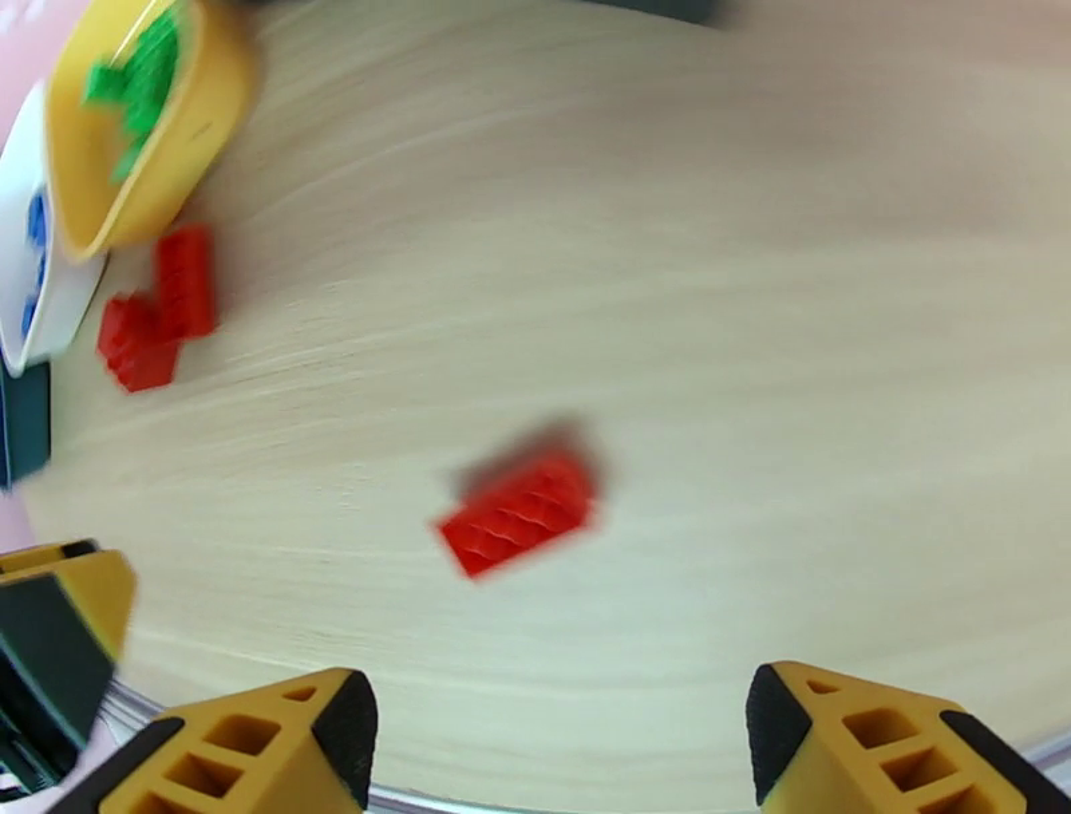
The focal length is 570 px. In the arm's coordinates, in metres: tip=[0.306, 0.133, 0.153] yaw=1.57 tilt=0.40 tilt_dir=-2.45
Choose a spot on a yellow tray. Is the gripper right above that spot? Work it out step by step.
Yellow tray: at (221, 97)
Where the gripper would land: (653, 479)
Gap right in the image ≈ -0.212 m
Gap up in the image ≈ 0.196 m
Image right, in the arm's axes = (cos(yaw), sin(yaw)) = (cos(1.57), sin(1.57)) = (0.001, 1.000)
Image up, in the arm's axes = (-sin(yaw), cos(yaw)) = (-1.000, 0.001)
Move = gap right * image right + gap up * image up = -0.212 * (0.001, 1.000) + 0.196 * (-1.000, 0.001) = (-0.196, -0.212) m
New position = tip + move = (0.306, 0.133) + (-0.196, -0.212) = (0.110, -0.079) m
Length of the move = sqrt((-0.196)^2 + (-0.212)^2) = 0.289 m
Lined up (within 0.02 m)? 0.289 >= 0.02, so no
